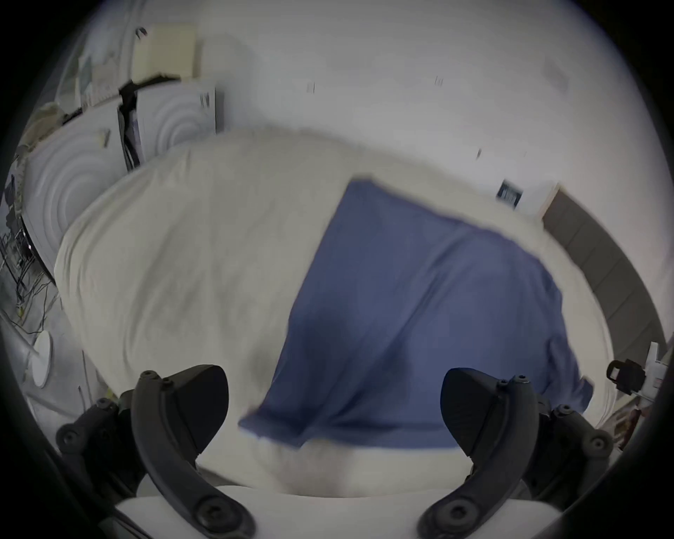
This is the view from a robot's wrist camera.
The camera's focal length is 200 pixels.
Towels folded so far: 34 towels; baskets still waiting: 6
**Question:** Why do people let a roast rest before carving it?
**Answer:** Resting helps the meat hold on to its juices when it's sliced.

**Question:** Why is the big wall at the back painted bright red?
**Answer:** The wall at the back isn't red; it's a plain whitish grey.

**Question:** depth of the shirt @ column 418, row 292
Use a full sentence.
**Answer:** Seen from the camera, the shirt @ column 418, row 292 lies at a depth of 10.4 inches.

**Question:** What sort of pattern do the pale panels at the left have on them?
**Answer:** They have raised, rounded rings, one inside another.

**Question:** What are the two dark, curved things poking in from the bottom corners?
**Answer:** Gripper fingers

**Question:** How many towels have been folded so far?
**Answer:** 34 towels

